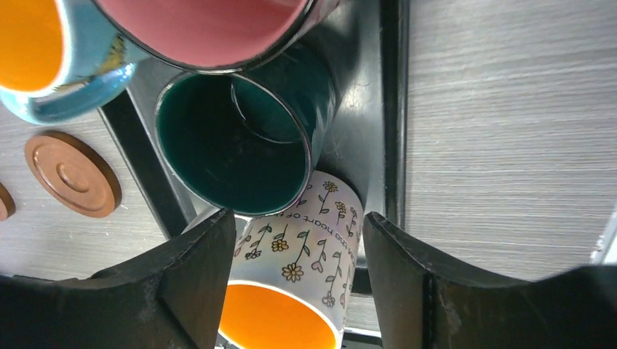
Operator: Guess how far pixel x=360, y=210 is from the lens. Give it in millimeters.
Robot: 256
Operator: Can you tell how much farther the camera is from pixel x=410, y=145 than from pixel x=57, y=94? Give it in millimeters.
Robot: 52
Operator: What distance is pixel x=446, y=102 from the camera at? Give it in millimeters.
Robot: 202
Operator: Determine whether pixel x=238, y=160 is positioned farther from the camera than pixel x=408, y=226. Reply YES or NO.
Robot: NO
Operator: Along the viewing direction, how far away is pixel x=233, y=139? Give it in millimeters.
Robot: 223
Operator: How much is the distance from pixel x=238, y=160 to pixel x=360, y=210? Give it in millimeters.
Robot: 106
